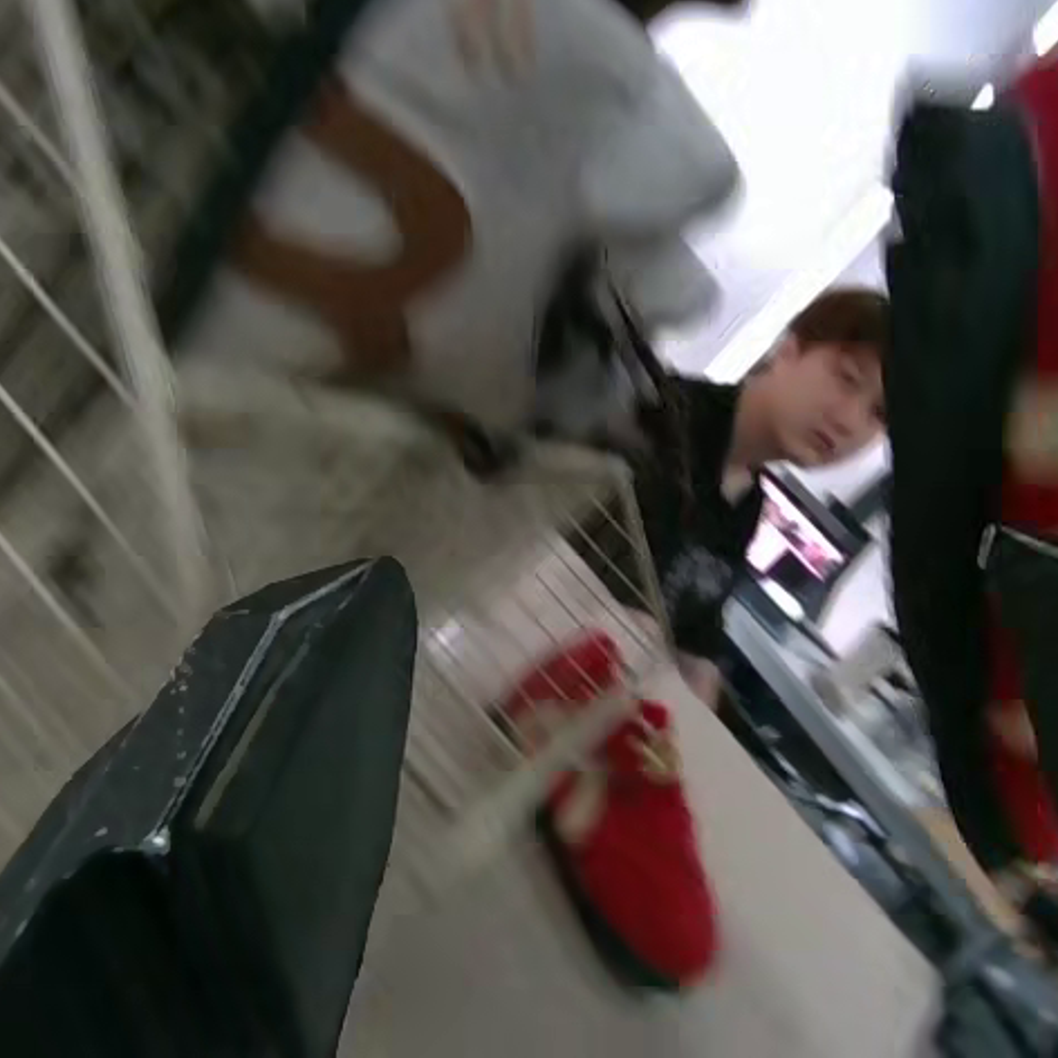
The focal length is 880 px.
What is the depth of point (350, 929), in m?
0.075
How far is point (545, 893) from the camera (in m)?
0.373
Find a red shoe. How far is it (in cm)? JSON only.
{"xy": [615, 823], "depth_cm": 40.6}
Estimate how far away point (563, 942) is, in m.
0.354
